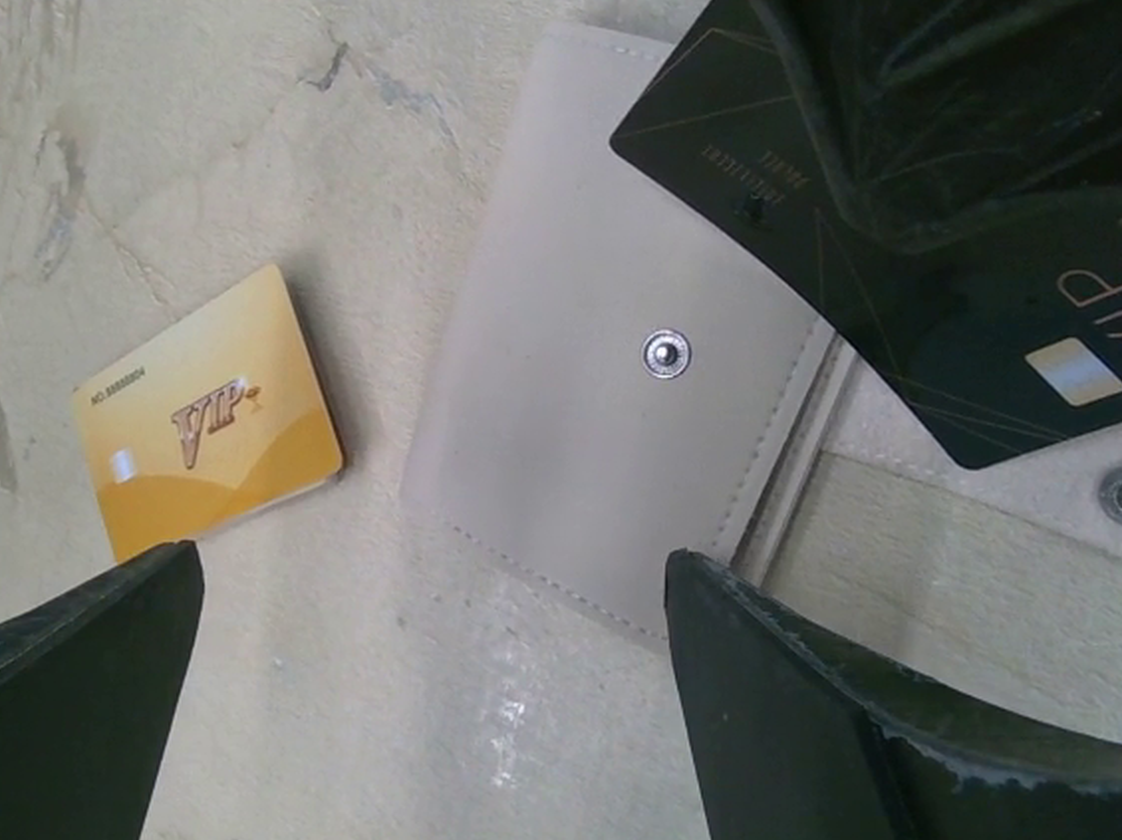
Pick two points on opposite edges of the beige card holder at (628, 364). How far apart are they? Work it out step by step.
Real size ≈ 7.3 cm
Edge pixels: (462, 282), (809, 392)
Size in the image = √((809 − 462)² + (392 − 282)²) = 364 px
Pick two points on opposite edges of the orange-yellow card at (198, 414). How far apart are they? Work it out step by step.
Real size ≈ 5.4 cm
Edge pixels: (163, 332), (240, 513)
Size in the image = √((240 − 163)² + (513 − 332)²) = 197 px
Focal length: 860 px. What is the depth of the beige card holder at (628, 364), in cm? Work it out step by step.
Depth = focal length × real size / size in the image = 860 × 7.3 / 364 = 17.2 cm
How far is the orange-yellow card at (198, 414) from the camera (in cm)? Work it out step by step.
Depth = focal length × real size / size in the image = 860 × 5.4 / 197 = 23.6 cm
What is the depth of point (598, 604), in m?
0.169
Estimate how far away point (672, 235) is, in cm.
15.9
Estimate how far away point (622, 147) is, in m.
0.144
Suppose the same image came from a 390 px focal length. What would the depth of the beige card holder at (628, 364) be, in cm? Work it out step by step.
Depth = focal length × real size / size in the image = 390 × 7.3 / 364 = 7.8 cm
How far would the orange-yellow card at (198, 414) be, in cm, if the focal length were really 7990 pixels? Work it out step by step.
Depth = focal length × real size / size in the image = 7990 × 5.4 / 197 = 219.0 cm
